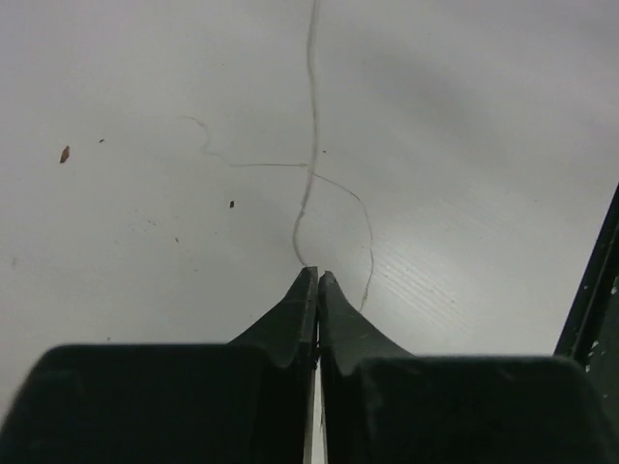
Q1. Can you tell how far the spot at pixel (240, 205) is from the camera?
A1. 29.9 centimeters.

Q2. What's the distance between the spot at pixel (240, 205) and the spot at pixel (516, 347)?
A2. 25.2 centimeters.

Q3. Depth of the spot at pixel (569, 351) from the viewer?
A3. 31.3 centimeters.

